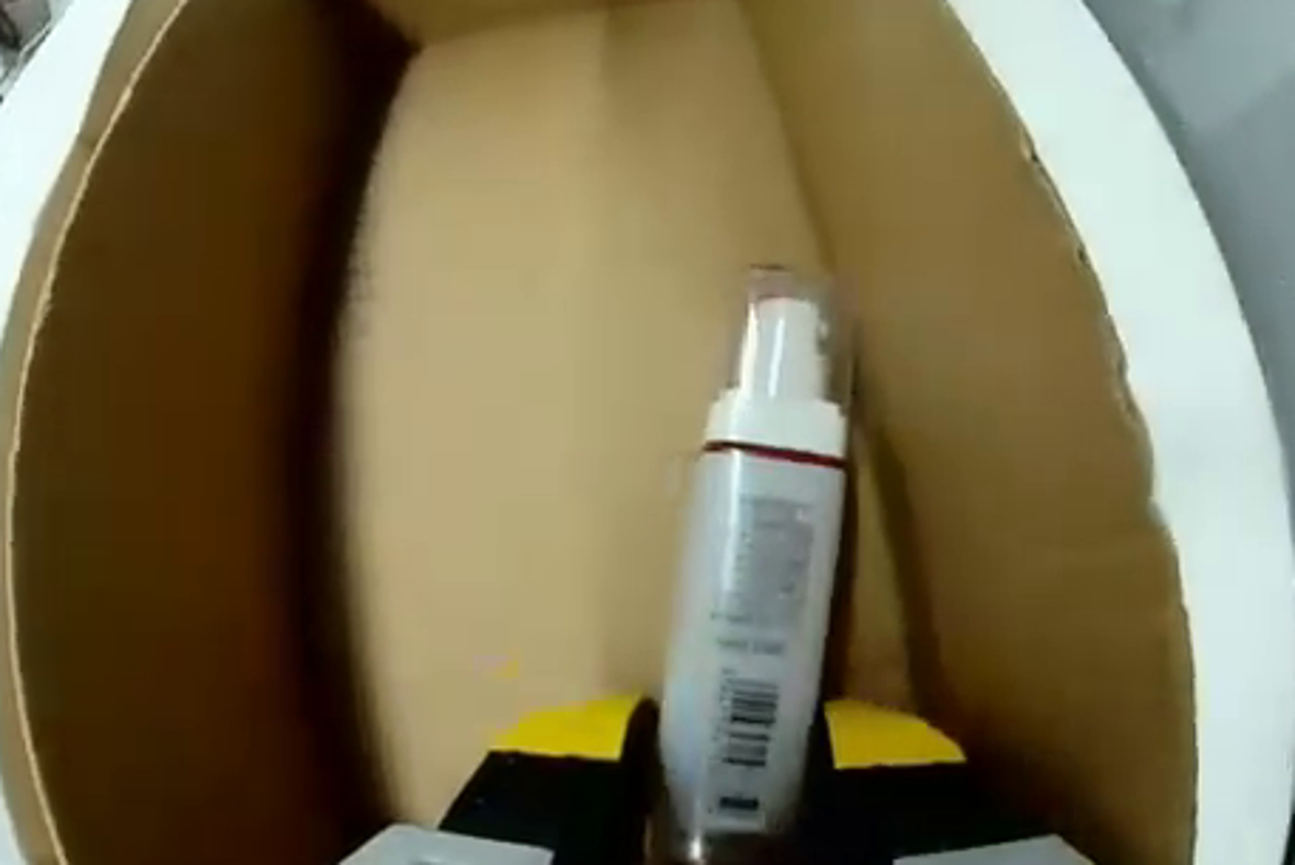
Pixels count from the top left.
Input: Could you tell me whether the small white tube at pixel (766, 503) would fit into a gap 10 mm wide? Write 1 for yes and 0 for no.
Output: 0
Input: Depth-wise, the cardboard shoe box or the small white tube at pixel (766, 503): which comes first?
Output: small white tube
